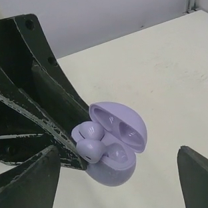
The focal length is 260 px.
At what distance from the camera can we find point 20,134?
7.40 inches

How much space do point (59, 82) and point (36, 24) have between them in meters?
0.053

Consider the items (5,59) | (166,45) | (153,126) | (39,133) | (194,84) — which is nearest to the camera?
(39,133)

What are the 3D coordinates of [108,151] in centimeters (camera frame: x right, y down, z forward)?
(0.3, 3.0, 16.3)

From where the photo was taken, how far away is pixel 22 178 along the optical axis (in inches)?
3.74

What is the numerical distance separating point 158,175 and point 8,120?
0.284 metres

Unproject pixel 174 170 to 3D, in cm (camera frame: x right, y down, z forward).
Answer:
(11.5, 10.9, 41.2)

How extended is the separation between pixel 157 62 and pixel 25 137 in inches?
19.78

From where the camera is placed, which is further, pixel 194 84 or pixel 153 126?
pixel 194 84

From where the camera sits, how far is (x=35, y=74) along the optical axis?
0.666 feet

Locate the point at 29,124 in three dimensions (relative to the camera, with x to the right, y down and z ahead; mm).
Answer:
(-51, 14, 182)

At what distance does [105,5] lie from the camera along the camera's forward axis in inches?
30.11

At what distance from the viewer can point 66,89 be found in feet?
0.646

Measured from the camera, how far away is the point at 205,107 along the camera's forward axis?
1.665ft

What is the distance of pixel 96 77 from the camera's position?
0.618m

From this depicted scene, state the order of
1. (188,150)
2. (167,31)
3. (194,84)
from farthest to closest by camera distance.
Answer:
(167,31), (194,84), (188,150)

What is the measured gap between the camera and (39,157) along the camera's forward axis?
0.122 meters

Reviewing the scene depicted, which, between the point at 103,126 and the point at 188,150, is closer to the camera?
the point at 188,150

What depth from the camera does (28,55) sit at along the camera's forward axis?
20.3 centimetres

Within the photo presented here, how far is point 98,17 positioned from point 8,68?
62.0 centimetres

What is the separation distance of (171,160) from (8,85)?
323mm

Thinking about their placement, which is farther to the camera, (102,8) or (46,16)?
(102,8)
